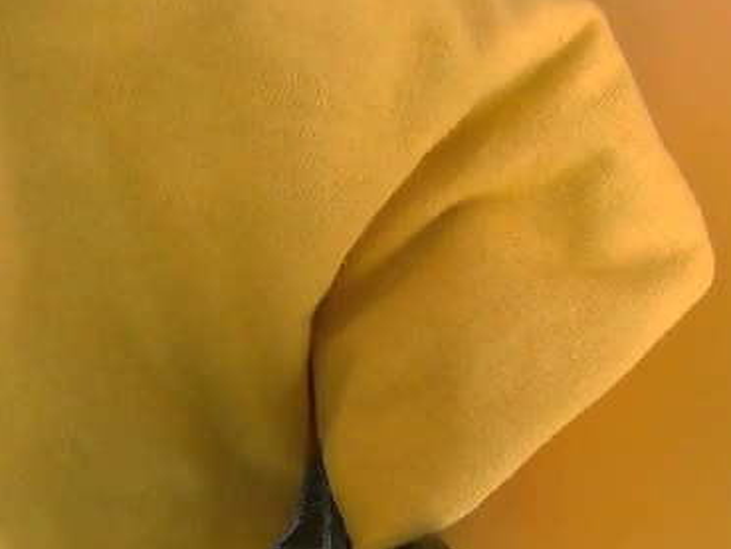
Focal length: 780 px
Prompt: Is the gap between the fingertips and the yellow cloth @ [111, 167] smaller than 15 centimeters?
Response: yes

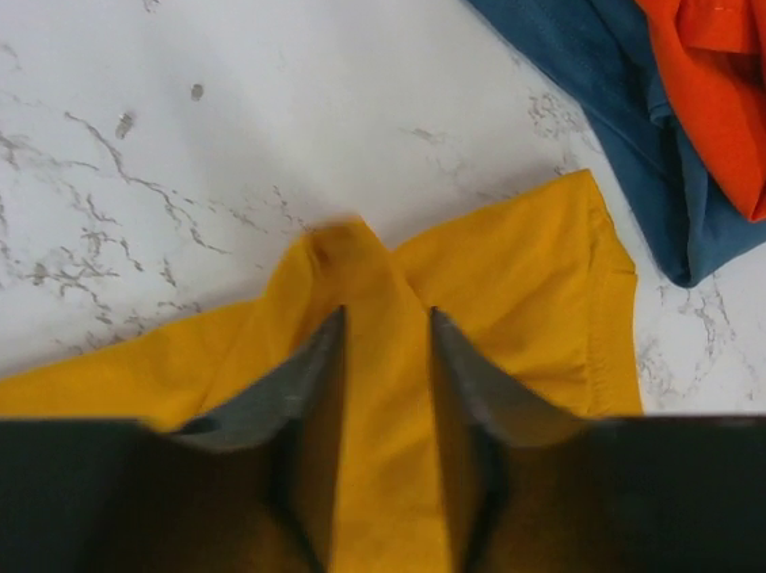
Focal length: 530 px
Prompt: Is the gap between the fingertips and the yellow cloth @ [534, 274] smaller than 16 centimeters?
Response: yes

